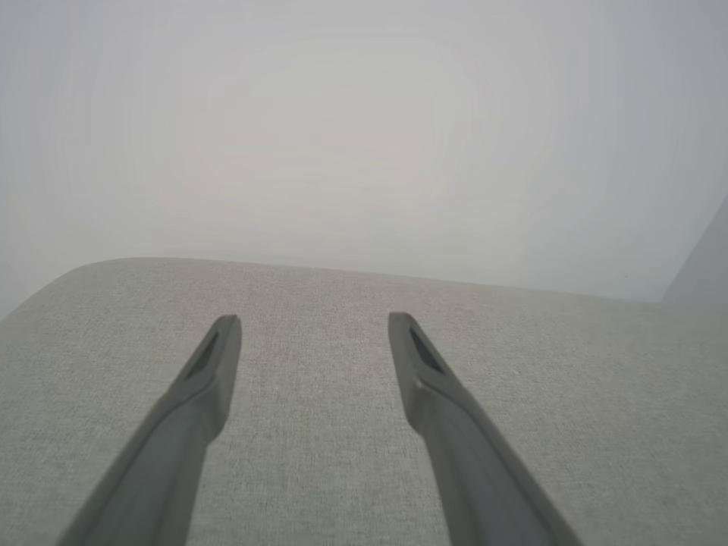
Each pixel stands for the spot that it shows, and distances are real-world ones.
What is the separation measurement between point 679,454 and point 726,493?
27 millimetres

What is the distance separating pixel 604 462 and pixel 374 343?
15.3 centimetres

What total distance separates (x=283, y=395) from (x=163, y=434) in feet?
0.609

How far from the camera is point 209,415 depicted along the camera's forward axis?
74mm

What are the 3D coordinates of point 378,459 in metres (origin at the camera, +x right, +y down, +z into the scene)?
(0.007, 0.105, 0.213)

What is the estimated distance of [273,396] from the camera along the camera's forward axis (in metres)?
0.239

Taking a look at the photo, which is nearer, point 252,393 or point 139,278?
point 252,393

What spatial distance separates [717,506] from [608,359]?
0.109 m

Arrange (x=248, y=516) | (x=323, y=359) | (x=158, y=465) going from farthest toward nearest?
1. (x=323, y=359)
2. (x=248, y=516)
3. (x=158, y=465)

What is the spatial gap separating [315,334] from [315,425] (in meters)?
0.078

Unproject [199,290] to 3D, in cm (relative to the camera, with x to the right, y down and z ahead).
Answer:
(-15.3, 1.6, 33.1)

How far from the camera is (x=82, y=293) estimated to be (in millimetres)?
317

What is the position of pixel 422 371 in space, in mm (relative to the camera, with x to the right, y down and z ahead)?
(12, 21, 81)

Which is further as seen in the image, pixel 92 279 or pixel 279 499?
pixel 92 279

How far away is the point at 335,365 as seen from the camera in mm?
265

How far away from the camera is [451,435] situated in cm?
7.1

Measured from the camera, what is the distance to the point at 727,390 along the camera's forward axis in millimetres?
284

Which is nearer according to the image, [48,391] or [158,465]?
[158,465]

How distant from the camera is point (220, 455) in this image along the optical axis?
0.668 feet

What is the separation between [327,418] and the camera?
9.04 inches

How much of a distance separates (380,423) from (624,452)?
0.143 m

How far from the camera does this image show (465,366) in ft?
0.921

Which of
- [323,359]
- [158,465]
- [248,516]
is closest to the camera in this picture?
[158,465]
